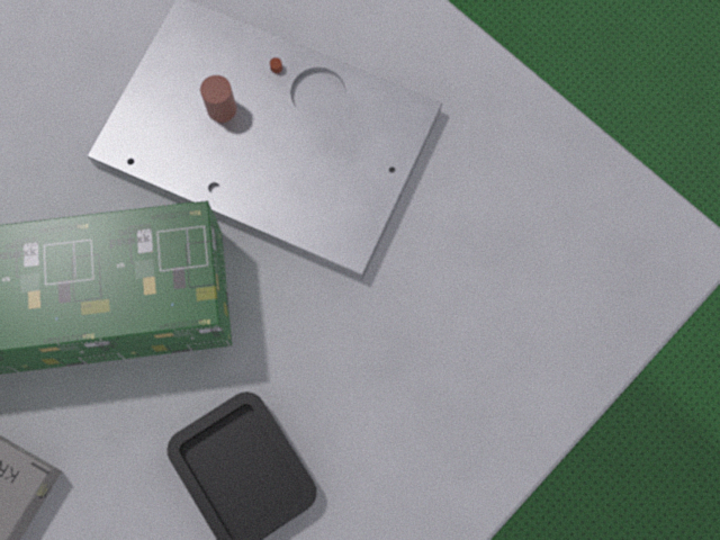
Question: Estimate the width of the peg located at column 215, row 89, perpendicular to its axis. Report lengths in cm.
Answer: 2 centimeters

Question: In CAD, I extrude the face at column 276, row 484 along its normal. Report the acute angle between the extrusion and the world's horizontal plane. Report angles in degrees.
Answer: 90 degrees

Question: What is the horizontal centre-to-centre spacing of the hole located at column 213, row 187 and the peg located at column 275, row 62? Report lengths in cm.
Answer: 9 centimeters

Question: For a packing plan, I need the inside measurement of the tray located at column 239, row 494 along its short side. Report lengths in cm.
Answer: 5 centimeters

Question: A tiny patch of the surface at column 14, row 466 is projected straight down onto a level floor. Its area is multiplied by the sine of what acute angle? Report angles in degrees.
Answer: 90 degrees

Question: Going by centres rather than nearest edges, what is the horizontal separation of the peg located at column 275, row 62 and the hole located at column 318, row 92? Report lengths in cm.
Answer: 3 centimeters

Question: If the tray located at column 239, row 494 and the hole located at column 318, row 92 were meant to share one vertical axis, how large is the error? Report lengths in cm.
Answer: 24 centimeters

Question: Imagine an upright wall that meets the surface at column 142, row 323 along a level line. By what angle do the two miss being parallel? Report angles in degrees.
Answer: 90 degrees

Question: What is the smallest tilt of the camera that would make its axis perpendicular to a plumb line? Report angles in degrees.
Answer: 74 degrees

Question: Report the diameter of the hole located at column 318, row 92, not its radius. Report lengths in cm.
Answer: 4 centimeters

